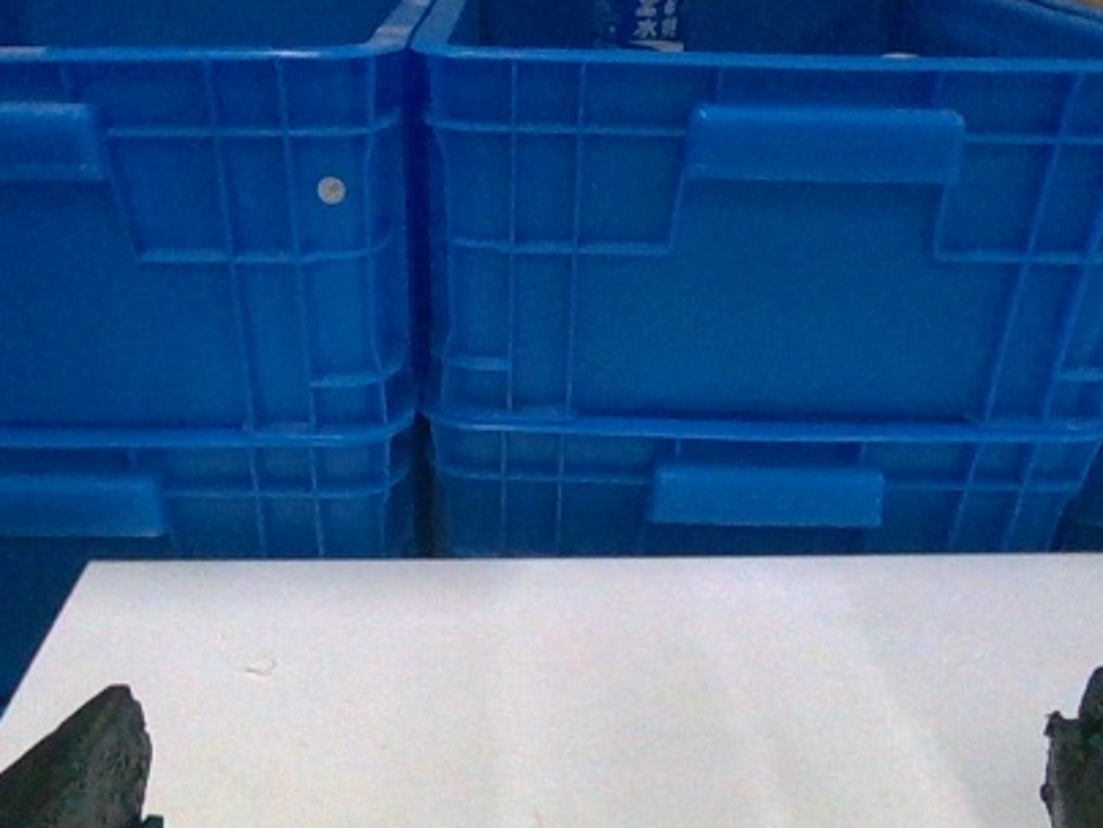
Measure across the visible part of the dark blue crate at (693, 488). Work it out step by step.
True size ≈ 30.3 cm
Edges: (435, 484), (1073, 495)
Size in pixels = √((1073 − 435)² + (495 − 484)²) = 638 px
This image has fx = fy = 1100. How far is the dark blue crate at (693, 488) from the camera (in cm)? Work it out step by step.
Distance from the camera = focal length × true size ÷ size in pixels = 1100 × 30.3 ÷ 638 = 52.2 cm
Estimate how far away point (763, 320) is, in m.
0.476
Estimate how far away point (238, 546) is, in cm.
50.6
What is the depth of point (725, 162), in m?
0.425
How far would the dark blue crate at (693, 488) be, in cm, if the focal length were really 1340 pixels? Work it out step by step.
Distance from the camera = focal length × true size ÷ size in pixels = 1340 × 30.3 ÷ 638 = 63.6 cm
